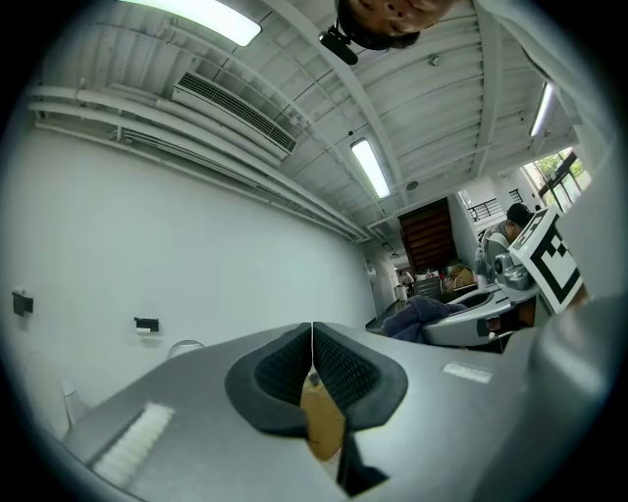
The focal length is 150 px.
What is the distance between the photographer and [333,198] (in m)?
2.62

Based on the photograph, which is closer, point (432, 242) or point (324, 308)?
point (324, 308)

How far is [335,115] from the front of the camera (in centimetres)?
122.1

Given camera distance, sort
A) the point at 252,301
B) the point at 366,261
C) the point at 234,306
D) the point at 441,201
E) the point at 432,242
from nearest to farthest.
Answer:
1. the point at 234,306
2. the point at 252,301
3. the point at 441,201
4. the point at 432,242
5. the point at 366,261

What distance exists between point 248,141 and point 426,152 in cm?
241.3

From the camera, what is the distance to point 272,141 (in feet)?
3.92

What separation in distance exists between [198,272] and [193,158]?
45.04 inches

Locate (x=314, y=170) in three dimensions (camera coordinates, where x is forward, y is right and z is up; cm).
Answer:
(194.3, 1.6, 113.0)

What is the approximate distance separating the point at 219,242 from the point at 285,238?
2.938ft

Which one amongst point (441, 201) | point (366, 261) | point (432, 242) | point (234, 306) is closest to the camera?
point (234, 306)

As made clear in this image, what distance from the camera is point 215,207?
4.382ft

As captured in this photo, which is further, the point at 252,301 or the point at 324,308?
the point at 324,308

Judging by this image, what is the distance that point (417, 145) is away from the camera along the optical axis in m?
1.57

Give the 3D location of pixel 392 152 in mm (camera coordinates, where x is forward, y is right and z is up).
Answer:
(1524, 980, 1219)

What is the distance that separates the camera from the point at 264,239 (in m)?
1.73

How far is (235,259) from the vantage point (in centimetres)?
135.7

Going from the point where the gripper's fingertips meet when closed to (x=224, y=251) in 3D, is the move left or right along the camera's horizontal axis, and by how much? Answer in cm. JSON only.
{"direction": "left", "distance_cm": 86.2}

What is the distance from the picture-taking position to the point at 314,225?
2.72m

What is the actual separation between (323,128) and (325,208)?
43.75 inches

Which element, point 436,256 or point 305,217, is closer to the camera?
point 305,217

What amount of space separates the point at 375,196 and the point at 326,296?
2.01 meters

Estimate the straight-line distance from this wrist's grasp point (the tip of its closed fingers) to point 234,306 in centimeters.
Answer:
138.5

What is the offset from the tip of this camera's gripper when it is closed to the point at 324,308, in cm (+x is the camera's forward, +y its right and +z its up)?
(207.5, 16.0, -85.0)

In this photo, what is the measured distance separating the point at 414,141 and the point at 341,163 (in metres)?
1.08

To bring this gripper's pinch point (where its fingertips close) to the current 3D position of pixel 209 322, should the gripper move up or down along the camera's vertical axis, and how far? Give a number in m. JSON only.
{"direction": "down", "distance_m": 0.534}

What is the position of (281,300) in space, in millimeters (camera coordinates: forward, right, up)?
(1627, -370, -583)

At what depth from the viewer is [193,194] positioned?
117.1 centimetres
